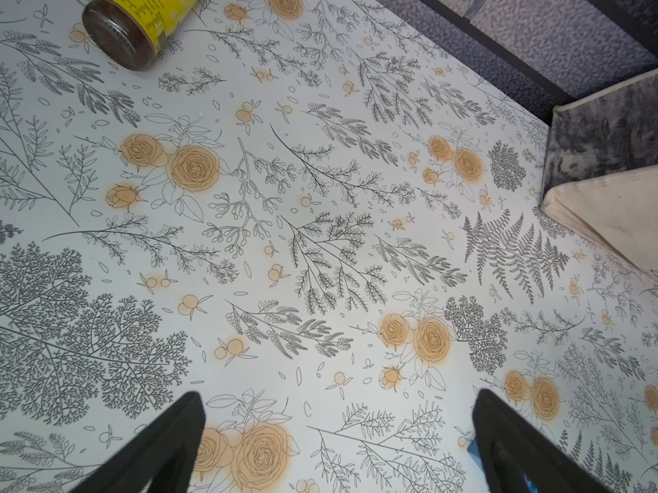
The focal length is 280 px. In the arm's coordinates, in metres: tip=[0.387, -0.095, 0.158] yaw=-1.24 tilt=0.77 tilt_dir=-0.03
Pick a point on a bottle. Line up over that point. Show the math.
Bottle: at (127, 26)
Spot straight below the gripper: (278, 354)
Gap right in the image ≈ -0.122 m
Gap up in the image ≈ 0.220 m
Image right, in the arm's axes = (cos(yaw), sin(yaw)) = (cos(-1.24), sin(-1.24)) = (0.325, -0.946)
Image up, in the arm's axes = (-sin(yaw), cos(yaw)) = (0.946, 0.325)
Move = gap right · image right + gap up · image up = -0.122 · (0.325, -0.946) + 0.220 · (0.946, 0.325) = (0.168, 0.187) m
Target = tip + move = (0.387, -0.095) + (0.168, 0.187) = (0.555, 0.092) m
Distance to move = √(0.168² + 0.187²) = 0.251 m
Lined up already (within 0.02 m)? 0.251 ≥ 0.02, so no
